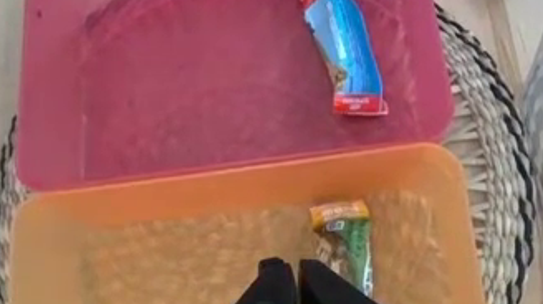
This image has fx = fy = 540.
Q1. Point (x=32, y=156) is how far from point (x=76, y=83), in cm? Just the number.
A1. 9.3

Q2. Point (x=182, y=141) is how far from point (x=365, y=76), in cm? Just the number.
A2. 13.2

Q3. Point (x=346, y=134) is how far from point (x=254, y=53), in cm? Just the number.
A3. 9.2

